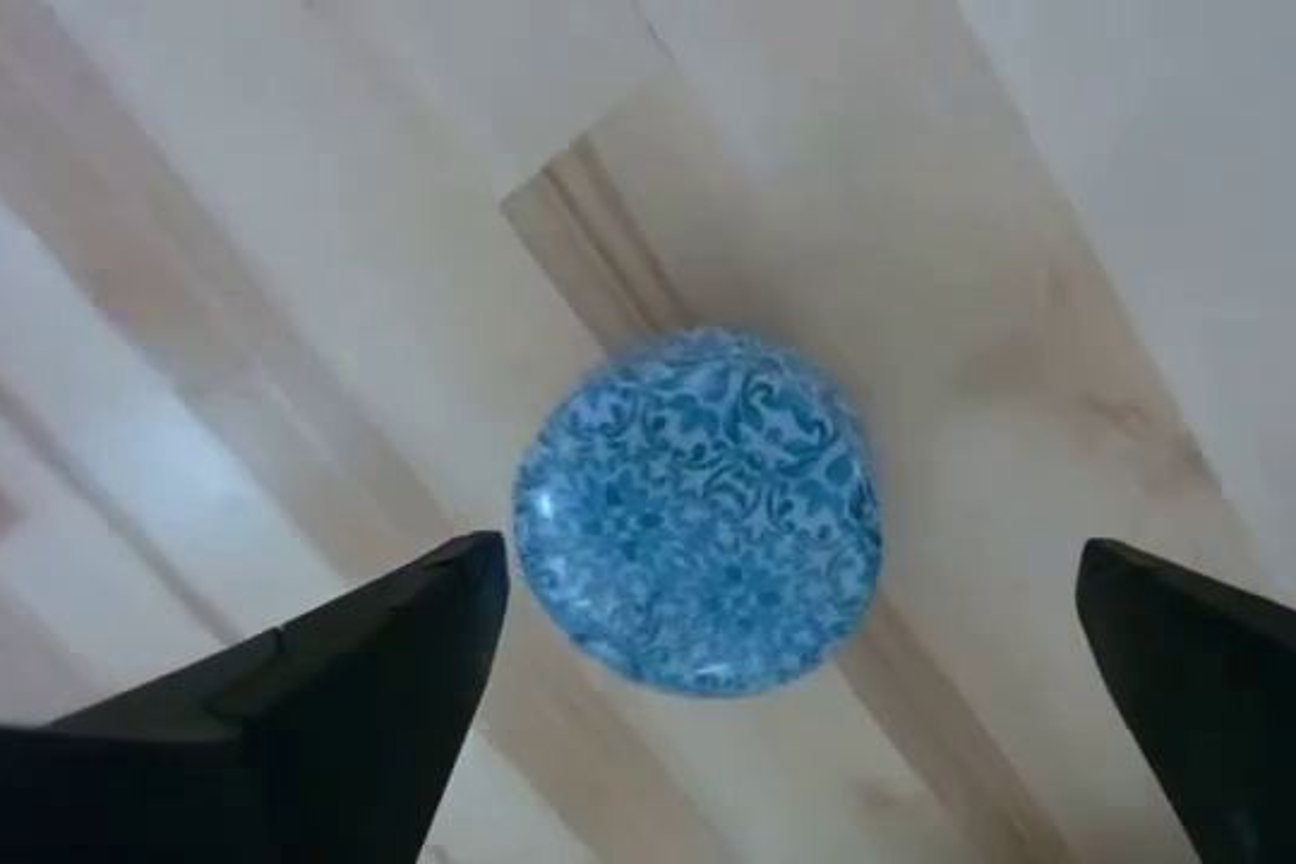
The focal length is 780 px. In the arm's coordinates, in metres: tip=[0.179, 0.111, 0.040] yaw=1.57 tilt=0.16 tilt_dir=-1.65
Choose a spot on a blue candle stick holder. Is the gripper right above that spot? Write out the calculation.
Blue candle stick holder: at (694, 510)
Going straight down, the gripper lands at: (806, 525)
Offset right in the picture ≈ -0.018 m
Offset up in the picture ≈ 0.002 m
Picture right, in the arm's axes = (cos(yaw), sin(yaw)) = (cos(1.57), sin(1.57)) = (0.001, 1.000)
Picture up, in the arm's axes = (-sin(yaw), cos(yaw)) = (-1.000, 0.001)
Move = offset right × picture right + offset up × picture up = -0.018 × (0.001, 1.000) + 0.002 × (-1.000, 0.001) = (-0.002, -0.018) m
New position = tip + move = (0.179, 0.111) + (-0.002, -0.018) = (0.177, 0.093) m
Distance to move = √((-0.002)² + (-0.018)²) = 0.018 m
Lined up (within 0.02 m)? 0.018 < 0.02, so yes
